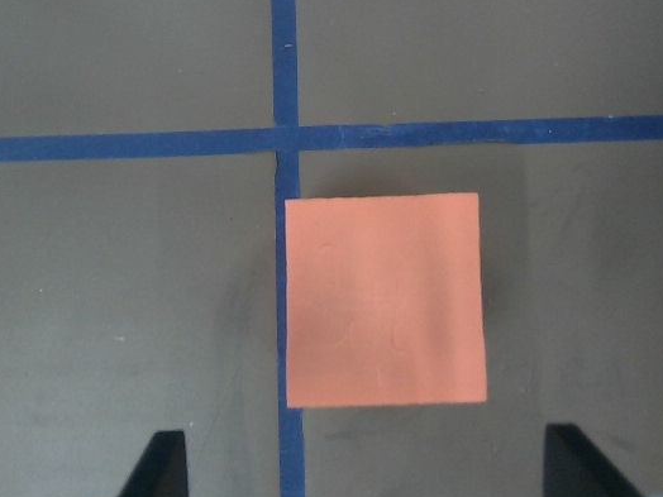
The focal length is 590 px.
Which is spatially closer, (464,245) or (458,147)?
(464,245)

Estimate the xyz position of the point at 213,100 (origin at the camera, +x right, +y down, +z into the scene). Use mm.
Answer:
(-48, -60, 235)

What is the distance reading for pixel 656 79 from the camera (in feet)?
0.77

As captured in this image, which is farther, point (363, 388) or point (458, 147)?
point (458, 147)

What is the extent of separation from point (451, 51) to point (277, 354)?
0.460 ft

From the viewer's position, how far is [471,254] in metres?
0.18

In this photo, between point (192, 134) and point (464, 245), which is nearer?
point (464, 245)

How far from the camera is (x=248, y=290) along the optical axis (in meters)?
0.24

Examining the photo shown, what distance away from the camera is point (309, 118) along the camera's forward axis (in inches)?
9.25

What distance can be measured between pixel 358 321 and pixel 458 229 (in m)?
0.04

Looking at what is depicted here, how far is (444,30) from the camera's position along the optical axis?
23.5cm

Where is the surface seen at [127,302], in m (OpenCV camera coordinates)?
(-0.082, 0.022, 0.236)

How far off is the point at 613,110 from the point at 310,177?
12.3 cm

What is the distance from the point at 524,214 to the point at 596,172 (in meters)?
0.03

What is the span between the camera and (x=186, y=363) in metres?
0.24

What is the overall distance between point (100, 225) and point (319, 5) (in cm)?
12.6

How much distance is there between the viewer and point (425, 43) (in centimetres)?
23.5

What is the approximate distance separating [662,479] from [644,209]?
107mm

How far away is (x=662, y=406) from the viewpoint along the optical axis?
23.5 centimetres

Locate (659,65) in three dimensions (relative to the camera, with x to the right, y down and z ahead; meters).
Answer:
(0.131, -0.073, 0.234)

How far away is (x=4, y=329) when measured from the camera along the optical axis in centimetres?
23.6
